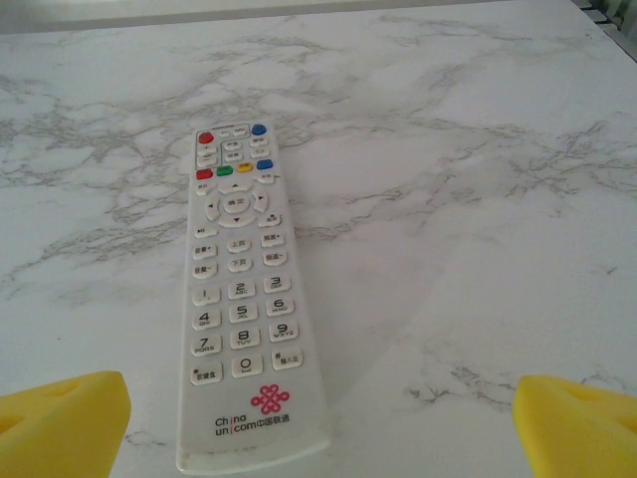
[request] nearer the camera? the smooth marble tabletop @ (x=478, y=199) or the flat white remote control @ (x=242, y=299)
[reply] The flat white remote control.
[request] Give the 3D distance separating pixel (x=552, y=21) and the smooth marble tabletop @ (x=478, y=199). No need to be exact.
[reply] 23 centimeters.
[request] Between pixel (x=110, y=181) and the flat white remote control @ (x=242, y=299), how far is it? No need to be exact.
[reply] 13 centimeters.
